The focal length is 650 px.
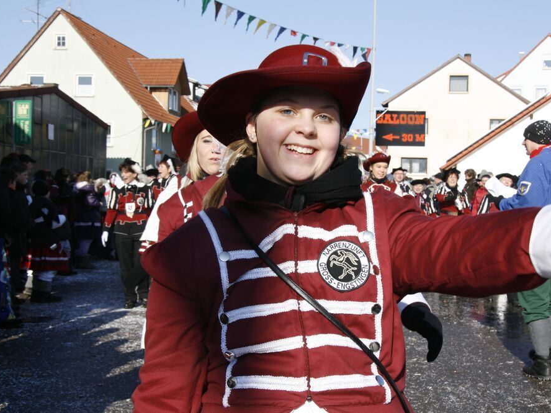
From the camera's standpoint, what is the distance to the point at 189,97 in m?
47.4

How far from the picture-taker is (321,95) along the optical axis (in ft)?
7.11

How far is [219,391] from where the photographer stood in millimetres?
1979

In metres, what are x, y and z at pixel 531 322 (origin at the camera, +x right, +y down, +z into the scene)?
(2.35, 1.07, 5.99)

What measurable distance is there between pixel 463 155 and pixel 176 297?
35261 millimetres

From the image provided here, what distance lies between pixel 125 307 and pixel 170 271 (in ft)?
24.9

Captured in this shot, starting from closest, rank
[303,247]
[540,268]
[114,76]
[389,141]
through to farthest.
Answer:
[540,268], [303,247], [389,141], [114,76]

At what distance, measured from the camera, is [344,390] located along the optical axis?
1839 millimetres

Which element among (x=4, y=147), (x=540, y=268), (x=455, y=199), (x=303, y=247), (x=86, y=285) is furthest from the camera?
(x=4, y=147)

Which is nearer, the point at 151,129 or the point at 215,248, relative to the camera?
the point at 215,248

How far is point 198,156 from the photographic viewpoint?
5100mm

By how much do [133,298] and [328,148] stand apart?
25.0 ft

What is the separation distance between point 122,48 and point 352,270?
133 feet

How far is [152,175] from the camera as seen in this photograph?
1415 cm

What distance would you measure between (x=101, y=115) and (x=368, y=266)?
33.7 m

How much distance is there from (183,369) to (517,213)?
3.58 feet

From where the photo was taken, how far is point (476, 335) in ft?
25.2

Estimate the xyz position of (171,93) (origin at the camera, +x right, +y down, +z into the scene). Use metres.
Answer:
(-5.91, -6.44, 37.21)

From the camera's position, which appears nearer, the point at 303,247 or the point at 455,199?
the point at 303,247

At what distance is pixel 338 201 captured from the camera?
202 centimetres

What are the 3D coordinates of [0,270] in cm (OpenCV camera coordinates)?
(-316, 73, 752)

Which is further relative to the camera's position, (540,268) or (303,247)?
(303,247)

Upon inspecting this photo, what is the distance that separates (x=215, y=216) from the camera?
7.02ft
